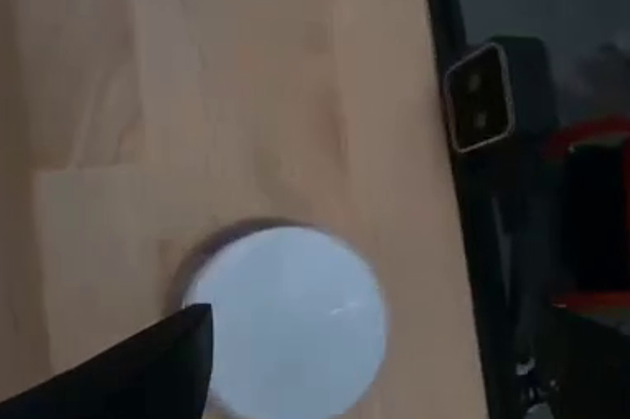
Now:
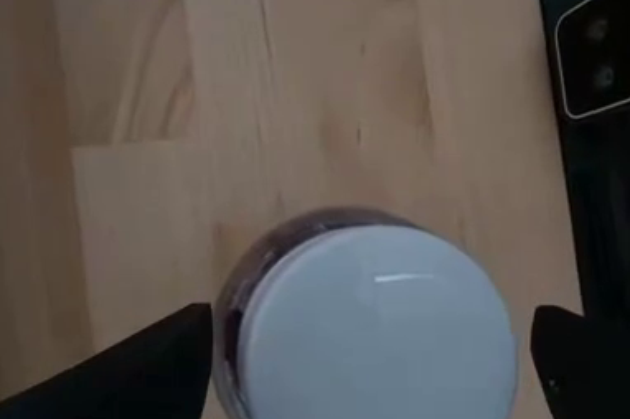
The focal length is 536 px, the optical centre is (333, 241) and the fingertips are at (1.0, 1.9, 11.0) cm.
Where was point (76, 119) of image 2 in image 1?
[38, 144]
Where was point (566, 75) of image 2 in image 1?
[455, 116]
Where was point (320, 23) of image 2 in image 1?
[253, 71]
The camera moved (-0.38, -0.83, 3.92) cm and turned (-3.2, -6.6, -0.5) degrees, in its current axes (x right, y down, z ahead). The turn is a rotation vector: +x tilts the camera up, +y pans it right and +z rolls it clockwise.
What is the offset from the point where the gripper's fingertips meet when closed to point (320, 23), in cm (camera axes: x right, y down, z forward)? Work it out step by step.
In image 1: (253, 71)
Lens distortion: small
Without the rotation = (253, 71) rotated by (3.2, 6.6, 0.5) degrees = (316, 39)
Disparity in y = 39 - 23 = 16 px
Pixels from centre = 39 - 241 = -202 px
Depth = (focal length × move down - pixels from centre × move ahead) / disparity = (536 × (-0.83) - (-202) × 3.92) / 16 = (-444.88 - (-791.84)) / 16 = 346.96 / 16 = 21.7 cm
Right of the camera = (x - centre x) × depth / focal length = (320 - 333) × 21.7 / 536 = -0.5 cm
Down from the camera = (y - centre y) × depth / focal length = (23 - 241) × 21.7 / 536 = -8.8 cm
Offset = (right, down, depth) - fingertips = (-0.5, -8.8, 21.7) - (1.0, 1.9, 11.0) = (-1.5, -10.7, 10.7) cm
If I closed now, would that point be between the fingertips? no
